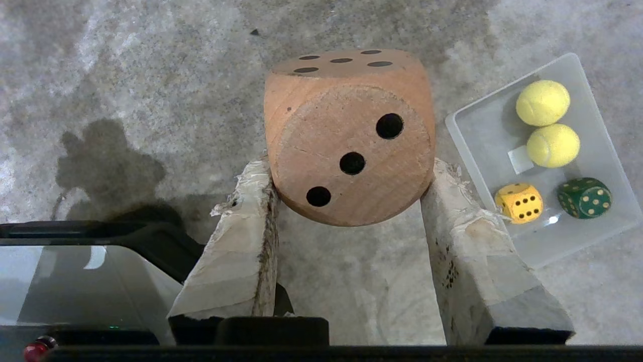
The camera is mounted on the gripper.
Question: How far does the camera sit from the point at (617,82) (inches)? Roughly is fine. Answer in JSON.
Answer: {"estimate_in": 19}

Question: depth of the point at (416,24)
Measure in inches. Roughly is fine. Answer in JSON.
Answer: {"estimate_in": 20}

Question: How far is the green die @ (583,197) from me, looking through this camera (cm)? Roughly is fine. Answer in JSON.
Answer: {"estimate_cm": 47}

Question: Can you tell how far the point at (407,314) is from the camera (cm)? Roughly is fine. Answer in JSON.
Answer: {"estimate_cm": 59}

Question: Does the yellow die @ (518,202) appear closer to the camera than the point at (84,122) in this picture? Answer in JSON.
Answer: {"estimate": true}

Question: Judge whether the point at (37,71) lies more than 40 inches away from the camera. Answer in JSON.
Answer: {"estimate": false}

